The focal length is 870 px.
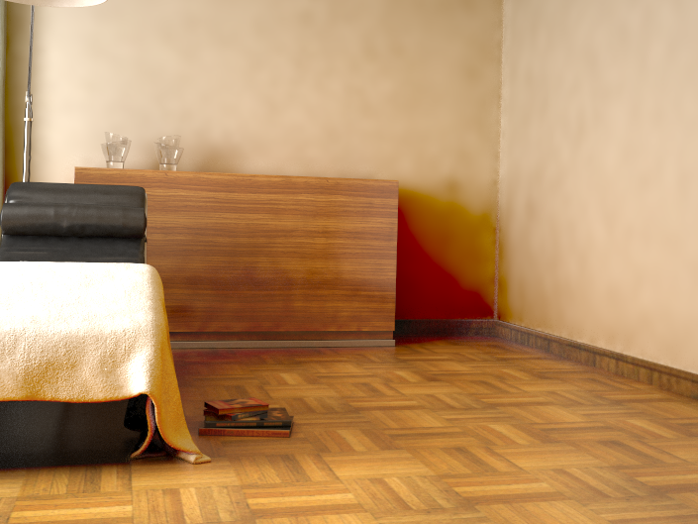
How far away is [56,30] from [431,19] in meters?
2.14

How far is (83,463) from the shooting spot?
2.39 meters

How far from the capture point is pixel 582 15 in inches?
172

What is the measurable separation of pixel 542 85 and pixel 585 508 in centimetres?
315

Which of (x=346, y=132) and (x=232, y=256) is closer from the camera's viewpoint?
(x=232, y=256)

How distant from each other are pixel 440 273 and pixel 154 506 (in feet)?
11.2

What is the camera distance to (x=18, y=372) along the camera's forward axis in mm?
2262

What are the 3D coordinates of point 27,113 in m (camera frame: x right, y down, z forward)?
(-1.47, -0.68, 3.96)

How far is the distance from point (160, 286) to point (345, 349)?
2.04m

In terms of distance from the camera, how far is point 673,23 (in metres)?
3.64

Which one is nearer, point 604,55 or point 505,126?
point 604,55

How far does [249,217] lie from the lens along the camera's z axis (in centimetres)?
452

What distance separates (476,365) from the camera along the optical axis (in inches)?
166

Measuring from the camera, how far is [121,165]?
4.48 meters

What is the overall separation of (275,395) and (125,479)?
1142 millimetres

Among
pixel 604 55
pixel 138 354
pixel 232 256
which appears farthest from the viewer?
pixel 232 256

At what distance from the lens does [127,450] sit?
2.53m

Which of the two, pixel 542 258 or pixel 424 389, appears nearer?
pixel 424 389

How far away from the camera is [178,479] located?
7.42 ft

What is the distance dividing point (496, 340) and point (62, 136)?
2.69 metres

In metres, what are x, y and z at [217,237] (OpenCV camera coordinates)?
(-0.67, -0.13, 4.48)

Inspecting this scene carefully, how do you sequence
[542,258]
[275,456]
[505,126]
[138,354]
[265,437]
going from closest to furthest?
[138,354] → [275,456] → [265,437] → [542,258] → [505,126]

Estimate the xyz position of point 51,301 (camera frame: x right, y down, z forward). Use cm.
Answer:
(-82, 11, 245)
